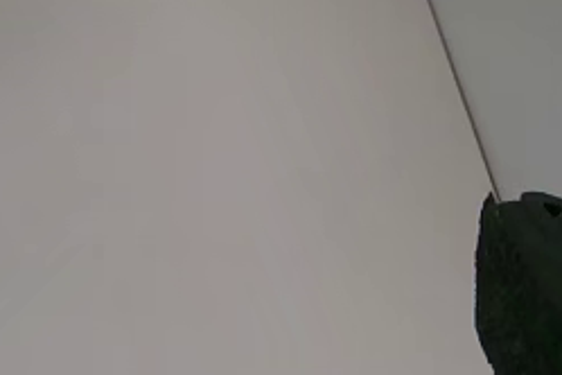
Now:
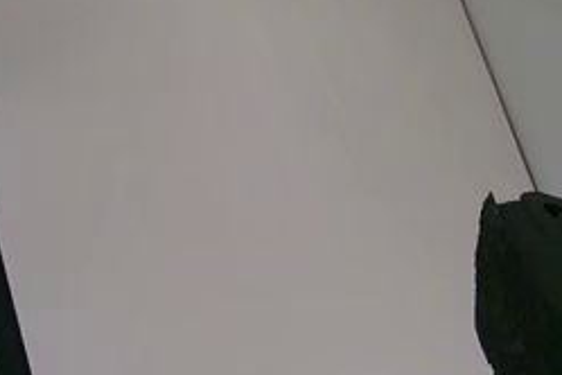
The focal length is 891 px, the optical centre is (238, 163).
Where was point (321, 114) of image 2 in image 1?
[281, 154]
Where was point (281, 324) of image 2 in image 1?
out of view
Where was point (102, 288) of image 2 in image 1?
[39, 338]
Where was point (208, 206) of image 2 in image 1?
[157, 251]
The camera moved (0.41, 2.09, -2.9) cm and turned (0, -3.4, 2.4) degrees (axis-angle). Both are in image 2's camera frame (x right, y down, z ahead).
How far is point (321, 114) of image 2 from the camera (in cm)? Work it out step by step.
In image 1: (281, 154)
Lens distortion: small
Without the rotation = (281, 154) rotated by (0, 3.4, -2.4) degrees = (334, 151)
Shift in y = 151 - 114 = 37 px
Pixels from centre = 151 - 163 = -12 px
Depth = (focal length · move down - pixels from centre · move ahead) / shift = (891 · 2.09 - (-12) · (-2.9)) / 37 = (1862.19 - 34.8) / 37 = 1827.39 / 37 = 49.4 cm
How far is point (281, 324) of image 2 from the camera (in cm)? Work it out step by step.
In image 1: out of view, so can't triangulate
Depth ≈ 44.9 cm
